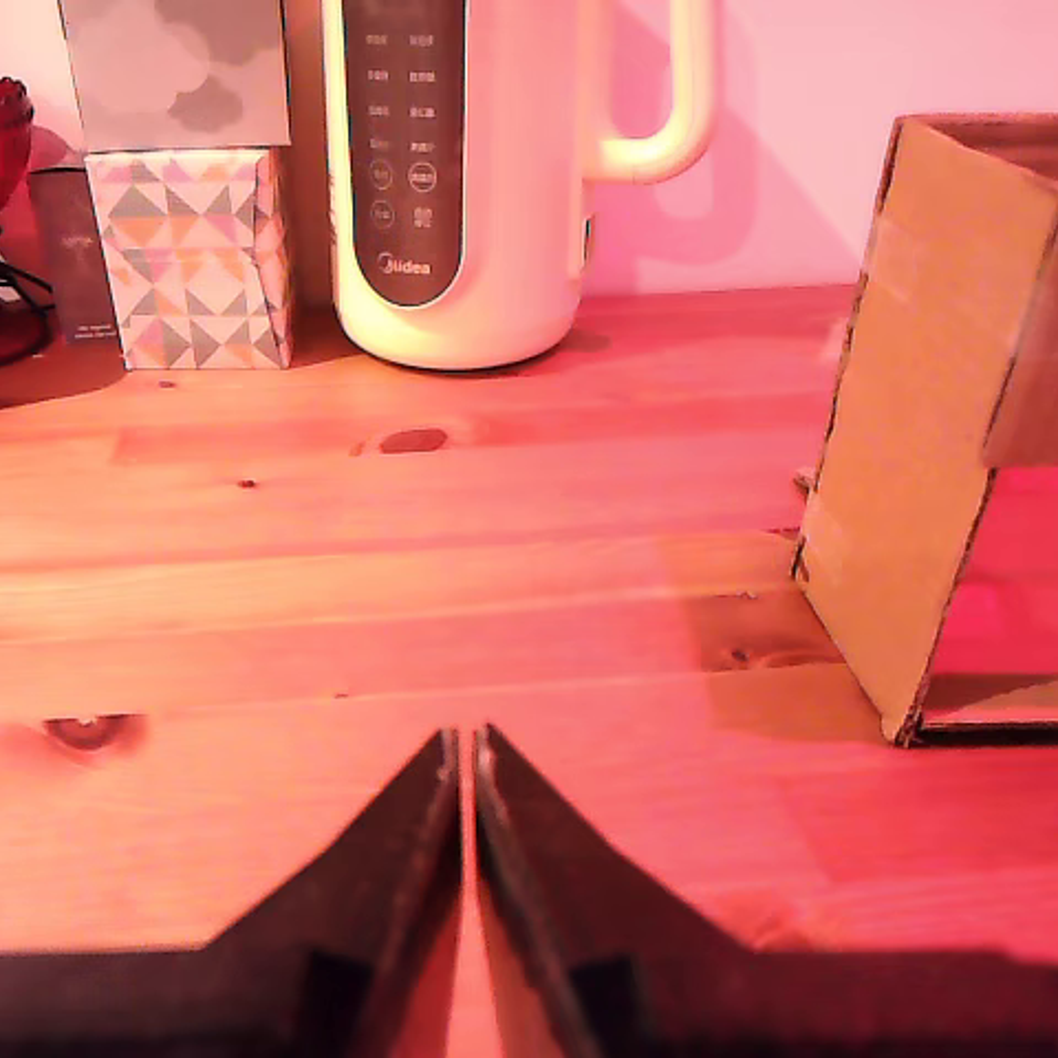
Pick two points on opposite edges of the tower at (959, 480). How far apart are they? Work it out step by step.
True span ≈ 19.5 cm
Edges: (959, 115), (959, 730)
Span in the image = 730 − 115 = 615 px
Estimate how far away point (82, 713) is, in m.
0.34
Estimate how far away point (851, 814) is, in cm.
29.3
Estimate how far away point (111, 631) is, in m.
0.37
